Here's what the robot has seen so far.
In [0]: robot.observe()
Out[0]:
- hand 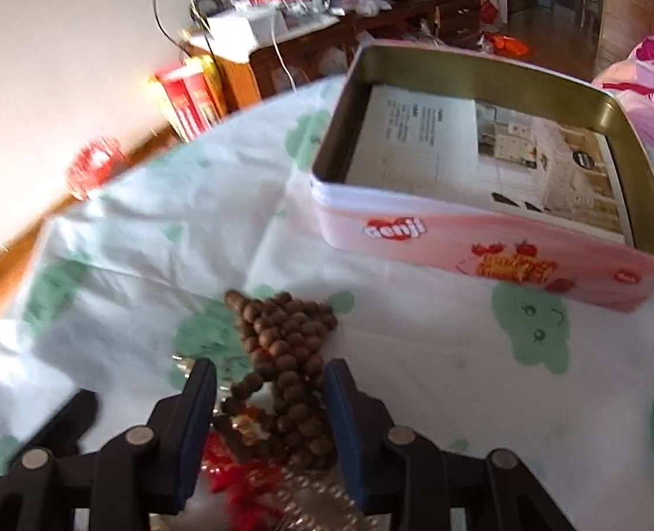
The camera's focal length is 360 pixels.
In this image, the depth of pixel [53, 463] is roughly 5.2 cm.
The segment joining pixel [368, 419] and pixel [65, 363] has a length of 16.6 cm.
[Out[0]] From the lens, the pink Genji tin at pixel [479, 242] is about 14.9 cm away.
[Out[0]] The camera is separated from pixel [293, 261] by 18.6 cm.
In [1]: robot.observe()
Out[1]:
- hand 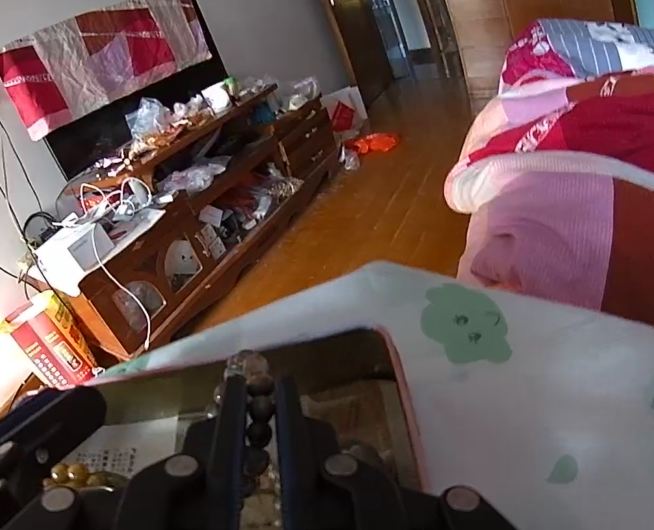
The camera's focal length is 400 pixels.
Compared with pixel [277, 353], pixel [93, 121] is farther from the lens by 98.2 cm.
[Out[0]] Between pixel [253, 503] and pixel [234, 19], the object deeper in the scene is pixel [234, 19].
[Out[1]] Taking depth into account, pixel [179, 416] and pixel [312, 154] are 169.5 cm apart.
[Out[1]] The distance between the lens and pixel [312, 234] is 155.1 cm.
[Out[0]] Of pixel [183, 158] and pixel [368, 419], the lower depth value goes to pixel [368, 419].
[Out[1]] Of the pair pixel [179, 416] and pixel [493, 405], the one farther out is pixel [179, 416].
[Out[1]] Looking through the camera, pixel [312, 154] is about 177.7 cm away.
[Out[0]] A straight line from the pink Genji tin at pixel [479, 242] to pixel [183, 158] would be 20.7 cm long.
